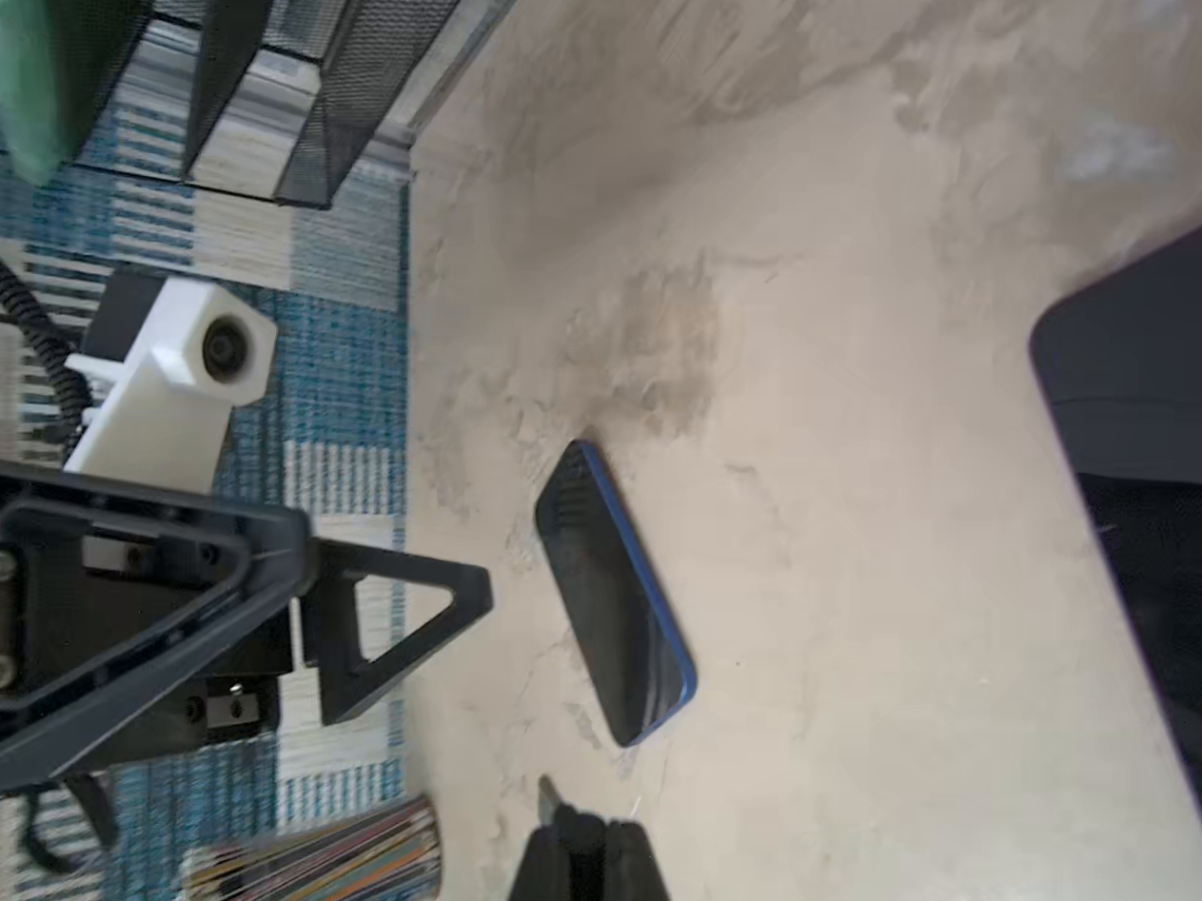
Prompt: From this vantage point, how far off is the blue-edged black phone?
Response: About 33.0 centimeters.

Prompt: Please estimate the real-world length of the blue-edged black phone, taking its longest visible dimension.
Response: About 14.9 centimeters.

